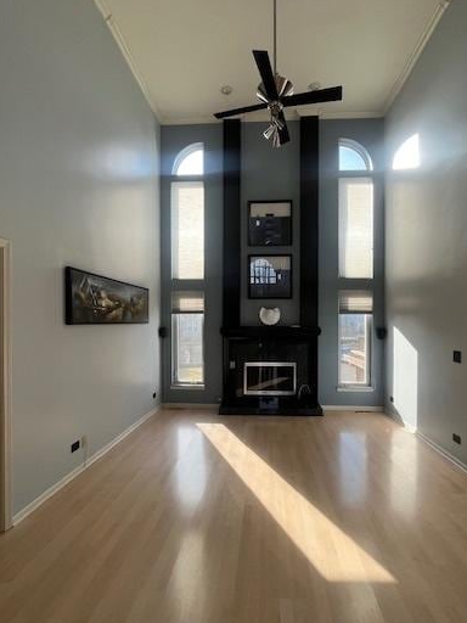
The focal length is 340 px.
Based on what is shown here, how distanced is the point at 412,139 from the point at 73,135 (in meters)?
4.32

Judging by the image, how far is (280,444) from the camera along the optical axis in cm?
417

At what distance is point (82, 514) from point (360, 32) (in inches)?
238

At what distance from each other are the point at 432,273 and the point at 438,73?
7.69 feet

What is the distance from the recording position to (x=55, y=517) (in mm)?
2629

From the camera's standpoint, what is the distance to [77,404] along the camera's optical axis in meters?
3.42

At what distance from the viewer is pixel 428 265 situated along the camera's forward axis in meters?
4.21

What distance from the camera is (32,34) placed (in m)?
2.90

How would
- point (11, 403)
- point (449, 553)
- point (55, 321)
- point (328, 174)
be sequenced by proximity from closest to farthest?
point (449, 553), point (11, 403), point (55, 321), point (328, 174)

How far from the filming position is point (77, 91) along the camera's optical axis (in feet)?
11.7

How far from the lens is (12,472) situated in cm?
256

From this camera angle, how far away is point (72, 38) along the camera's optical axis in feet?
11.5

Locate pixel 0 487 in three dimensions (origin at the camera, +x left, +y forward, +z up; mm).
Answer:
(1656, 2467, -1263)

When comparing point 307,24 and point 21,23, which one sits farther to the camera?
point 307,24

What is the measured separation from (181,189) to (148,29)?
7.48 ft

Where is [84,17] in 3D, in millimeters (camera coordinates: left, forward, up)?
(1519, 3739, 3006)

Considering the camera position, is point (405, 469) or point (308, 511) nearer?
point (308, 511)

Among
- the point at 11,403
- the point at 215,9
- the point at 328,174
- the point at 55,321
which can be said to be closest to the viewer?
the point at 11,403

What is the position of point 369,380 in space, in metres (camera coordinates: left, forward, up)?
(-2.38, 5.83, -1.22)

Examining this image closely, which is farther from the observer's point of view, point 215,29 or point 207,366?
point 207,366

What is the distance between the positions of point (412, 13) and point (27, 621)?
6416 millimetres

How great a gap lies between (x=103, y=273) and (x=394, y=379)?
4.46m

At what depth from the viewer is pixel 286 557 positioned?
6.85 ft
